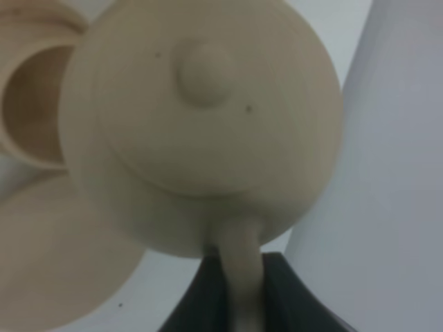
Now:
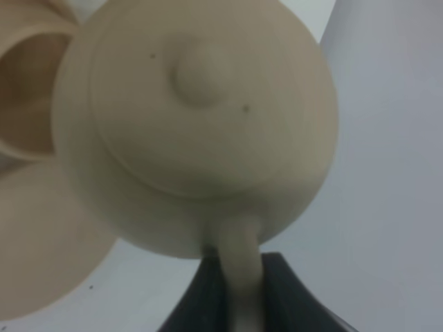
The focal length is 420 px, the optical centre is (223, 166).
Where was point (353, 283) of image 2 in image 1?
[394, 312]
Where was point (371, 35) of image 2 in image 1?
[401, 52]
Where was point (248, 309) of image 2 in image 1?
moved
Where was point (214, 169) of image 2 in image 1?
[201, 165]
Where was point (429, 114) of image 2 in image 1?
out of view
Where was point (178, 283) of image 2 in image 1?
hidden
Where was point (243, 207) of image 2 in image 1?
[231, 203]
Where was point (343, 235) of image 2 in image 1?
[382, 260]
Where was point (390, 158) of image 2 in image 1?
[428, 177]
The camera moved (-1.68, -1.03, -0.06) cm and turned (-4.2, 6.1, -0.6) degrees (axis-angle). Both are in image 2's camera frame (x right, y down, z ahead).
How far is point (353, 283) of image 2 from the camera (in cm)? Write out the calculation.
Same point in image 1: (394, 312)
Lens distortion: small
Corrected for the turn = (394, 312) rotated by (4.2, -6.1, 0.6) degrees = (339, 275)
Shift in x = 339 - 353 = -14 px
Pixels from centre = 339 - 223 = 116 px
Depth = (focal length * move right - pixels from centre * move ahead) / shift = (420 * (-1.68) - 116 * (-0.06)) / (-14) = (-705.6 - (-6.96)) / (-14) = -698.64 / (-14) = 49.9 cm
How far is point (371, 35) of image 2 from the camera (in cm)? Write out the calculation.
Same point in image 1: (401, 52)
Lens distortion: small
Corrected for the turn = (401, 52) rotated by (4.2, -6.1, 0.6) degrees = (355, 25)
Shift in x = 355 - 371 = -16 px
Pixels from centre = 355 - 223 = 132 px
Depth = (focal length * move right - pixels from centre * move ahead) / shift = (420 * (-1.68) - 132 * (-0.06)) / (-16) = (-705.6 - (-7.92)) / (-16) = -697.68 / (-16) = 43.6 cm
